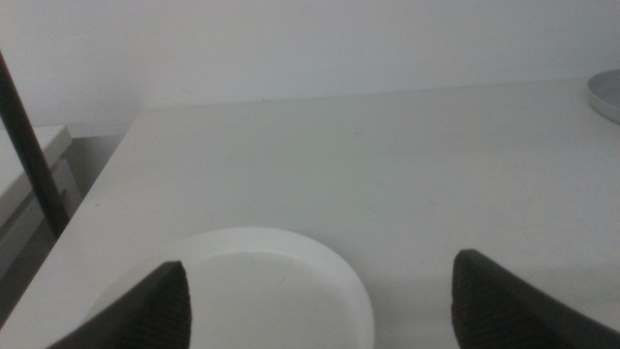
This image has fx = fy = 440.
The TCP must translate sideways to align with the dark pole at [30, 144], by 24.6 cm to the left.
